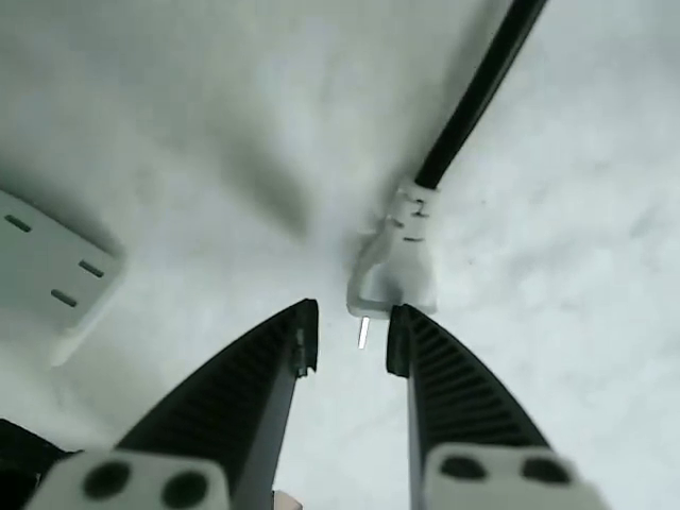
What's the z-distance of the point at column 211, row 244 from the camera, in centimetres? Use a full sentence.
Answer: Looking through the camera, the point at column 211, row 244 is about 13.8 cm away.
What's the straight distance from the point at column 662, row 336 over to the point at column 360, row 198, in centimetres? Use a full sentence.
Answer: The real-world distance between the point at column 662, row 336 and the point at column 360, row 198 is approximately 9.4 cm.
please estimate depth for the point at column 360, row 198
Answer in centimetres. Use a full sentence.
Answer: The estimated depth of the point at column 360, row 198 from the camera is 12.1 cm.
